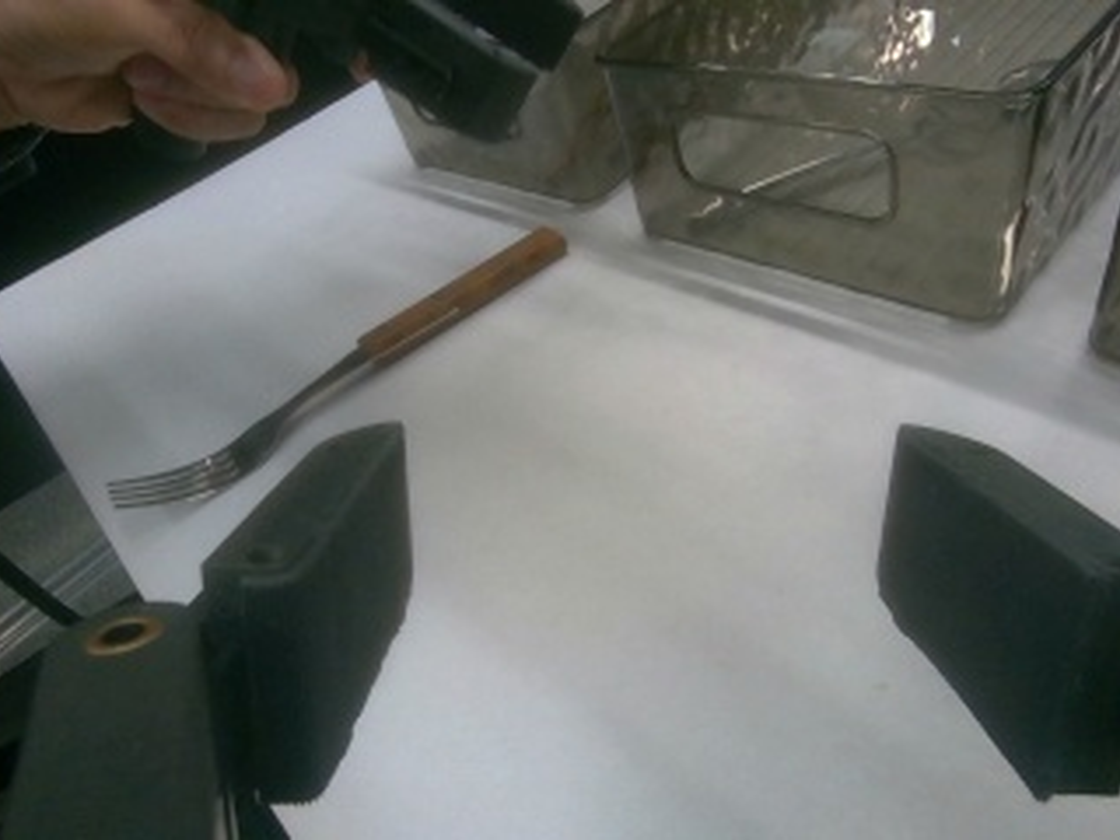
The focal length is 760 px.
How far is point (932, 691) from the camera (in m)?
0.17
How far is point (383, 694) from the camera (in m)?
0.20
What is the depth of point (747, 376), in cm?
25.2
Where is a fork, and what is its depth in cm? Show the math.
Position in the image: (204, 477)
Edges: (134, 505), (564, 248)
Apparent size = sqrt((564 - 134)**2 + (505 - 248)**2) = 501 px
Actual size ~ 19.8 cm
Distance = focal length * actual size / apparent size = 760 * 19.8 / 501 = 30.0 cm
